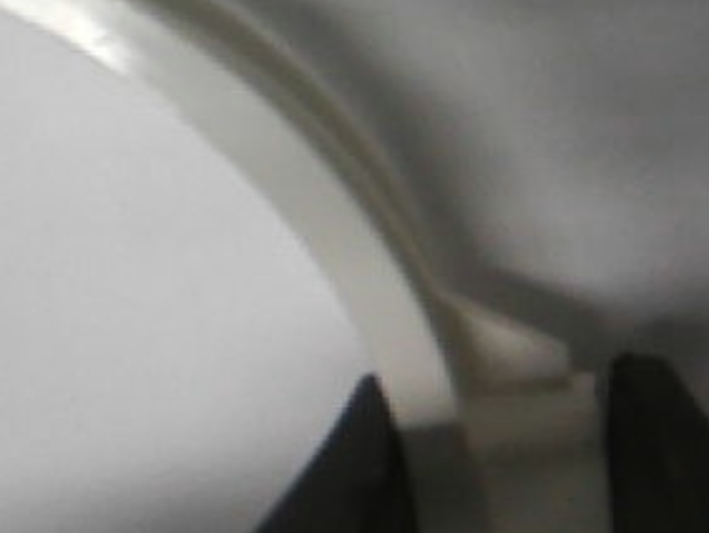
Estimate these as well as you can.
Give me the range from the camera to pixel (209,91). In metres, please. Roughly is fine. About 0.10 metres from the camera.
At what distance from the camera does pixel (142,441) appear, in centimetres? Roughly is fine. Depth: 13 centimetres.
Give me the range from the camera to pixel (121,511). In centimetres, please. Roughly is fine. Approximately 14 centimetres.
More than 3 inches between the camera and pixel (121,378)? yes
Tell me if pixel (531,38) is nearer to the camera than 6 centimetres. no
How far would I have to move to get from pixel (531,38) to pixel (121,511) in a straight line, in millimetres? ~65 millimetres
